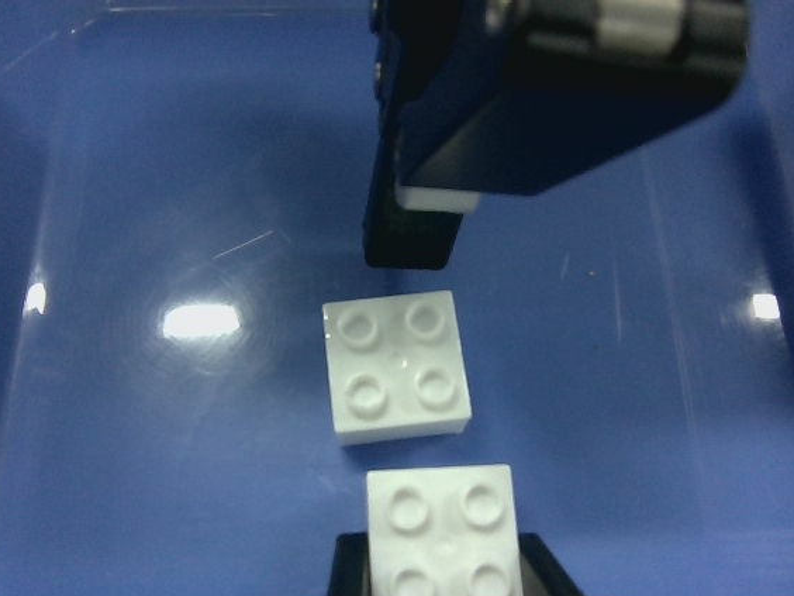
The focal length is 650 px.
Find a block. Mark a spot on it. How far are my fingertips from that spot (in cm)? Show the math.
Where the fingertips would meet: pixel (441, 574), depth: about 16.0 cm
Block: pixel (441, 522), depth: about 13.7 cm
Ahead = object depth - fingertip depth = 13.7 - 16.0 = -2.3 cm
Right of the fingertips: about -0.2 cm
Down from the fingertips: about -1.9 cm
Total distance = sqrt(ahead^2 + right^2 + down^2) = sqrt((-2.3)^2 + (-0.2)^2 + (-1.9)^2) = 3.0 cm
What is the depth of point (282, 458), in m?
0.165
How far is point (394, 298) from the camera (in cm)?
15.8
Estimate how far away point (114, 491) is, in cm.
16.2
